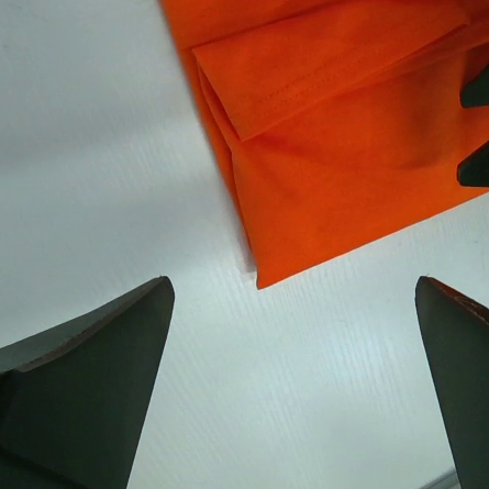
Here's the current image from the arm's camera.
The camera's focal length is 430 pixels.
1. find the forward offset of the orange cloth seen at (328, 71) from the fingertips along the gripper's axis
Answer in cm. Roughly is fine. Leave out the unit.
13
2. Is the tool tip left of the orange cloth?
yes
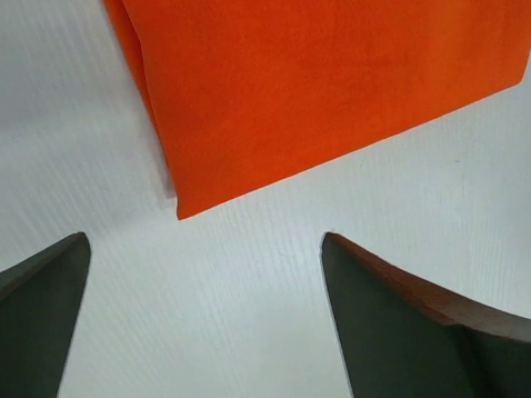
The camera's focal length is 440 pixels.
3. find the forward offset of the orange cloth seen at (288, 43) from the fingertips along the gripper's axis
Answer in cm. Roughly is fine. Leave out the unit.
9
4. Is the tool tip left of the orange cloth?
yes
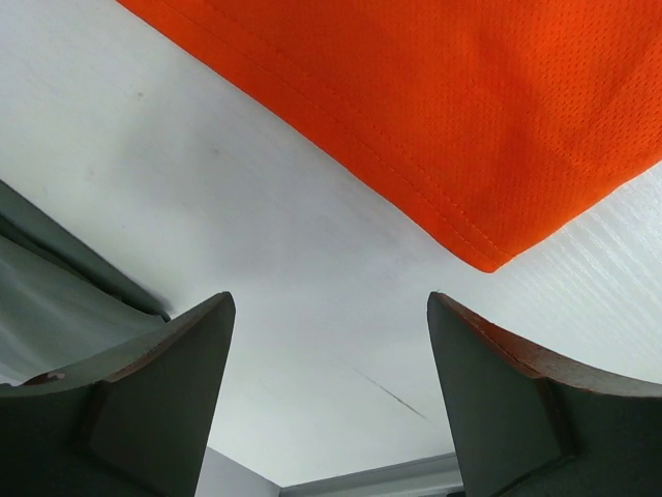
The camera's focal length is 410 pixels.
5. Is the tool tip left of the orange cloth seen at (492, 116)?
yes
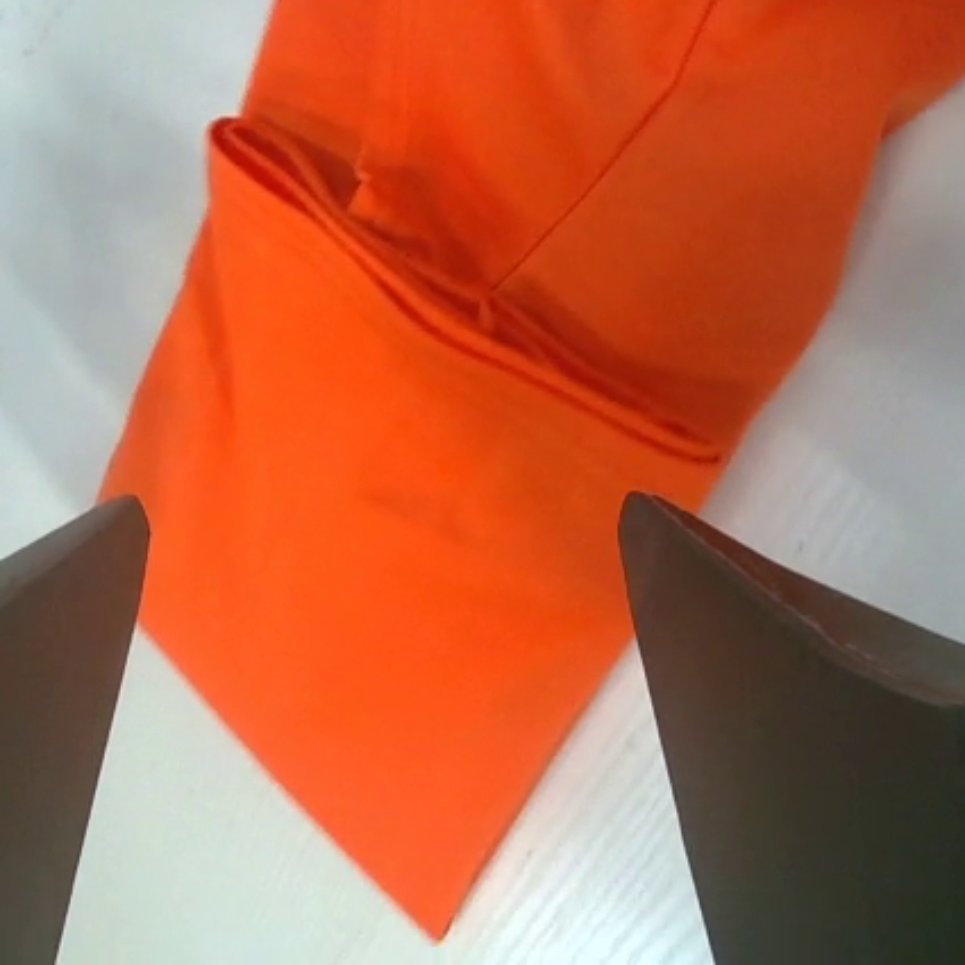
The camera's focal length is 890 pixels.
6. Is the tool tip left of the orange cloth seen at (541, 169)?
yes
